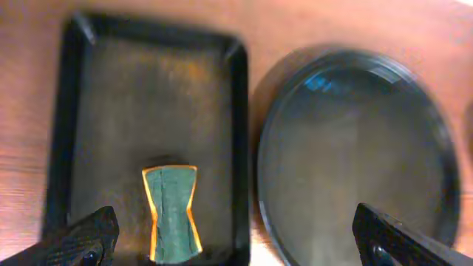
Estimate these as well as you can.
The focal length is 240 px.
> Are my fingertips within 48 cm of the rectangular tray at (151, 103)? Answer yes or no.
Yes.
